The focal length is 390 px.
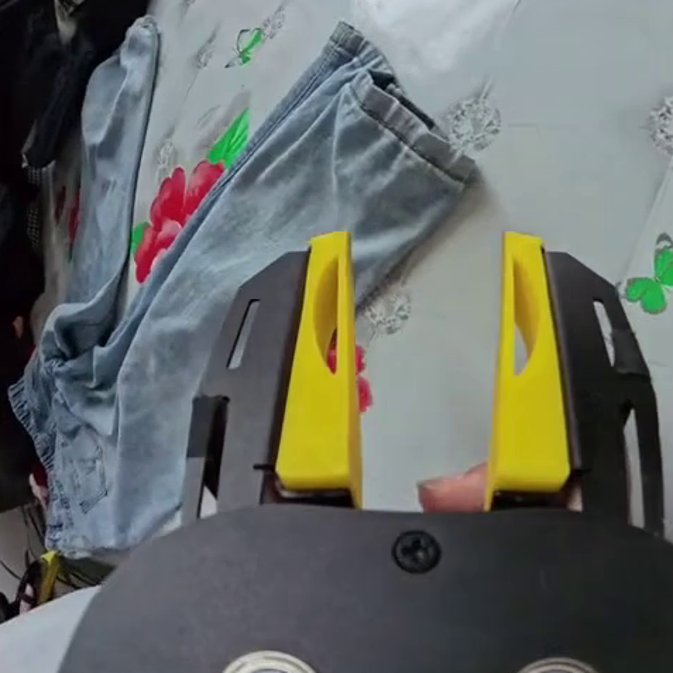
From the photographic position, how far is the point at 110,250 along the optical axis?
510 mm

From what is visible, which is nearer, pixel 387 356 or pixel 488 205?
pixel 488 205

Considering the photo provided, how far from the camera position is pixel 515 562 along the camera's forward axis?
0.155ft

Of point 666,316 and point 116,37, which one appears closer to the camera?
point 666,316

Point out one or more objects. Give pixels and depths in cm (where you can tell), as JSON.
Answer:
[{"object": "jeans", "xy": [244, 246]}, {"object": "bed", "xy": [597, 20], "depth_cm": 13.7}]

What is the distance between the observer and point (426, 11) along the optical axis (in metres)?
0.20

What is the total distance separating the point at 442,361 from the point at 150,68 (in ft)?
1.78

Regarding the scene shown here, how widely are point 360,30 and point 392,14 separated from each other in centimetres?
2.8

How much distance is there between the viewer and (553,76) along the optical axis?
0.524 ft

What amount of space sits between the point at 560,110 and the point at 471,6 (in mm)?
99

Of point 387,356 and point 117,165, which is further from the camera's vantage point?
point 117,165

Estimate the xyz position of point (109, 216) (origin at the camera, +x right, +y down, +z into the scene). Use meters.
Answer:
(-0.336, -0.154, 0.513)

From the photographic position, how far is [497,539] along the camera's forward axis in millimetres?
50

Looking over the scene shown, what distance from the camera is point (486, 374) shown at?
0.21 metres

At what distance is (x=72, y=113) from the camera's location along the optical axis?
63.3 cm

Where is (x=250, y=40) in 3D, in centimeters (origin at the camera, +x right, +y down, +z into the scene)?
(-9.7, -27.9, 31.0)

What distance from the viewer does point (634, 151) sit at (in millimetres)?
142

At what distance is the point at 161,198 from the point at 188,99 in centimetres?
11.5
